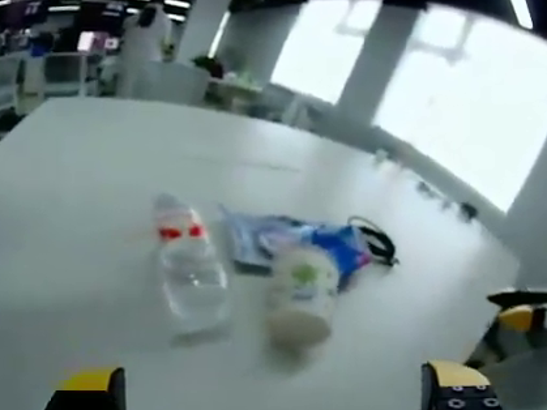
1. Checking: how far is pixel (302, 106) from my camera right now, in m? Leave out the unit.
3.136
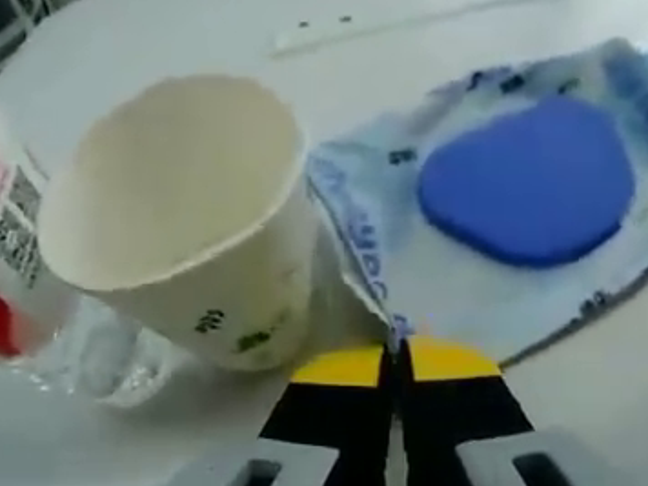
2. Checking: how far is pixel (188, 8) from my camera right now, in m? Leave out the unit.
0.354
